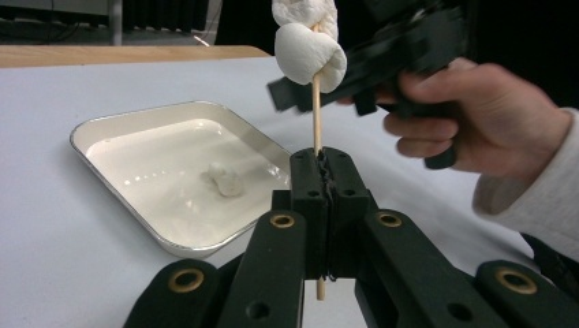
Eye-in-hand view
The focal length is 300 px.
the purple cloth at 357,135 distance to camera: No purple cloth in this image
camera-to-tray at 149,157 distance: 246 mm
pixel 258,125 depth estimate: 352 mm
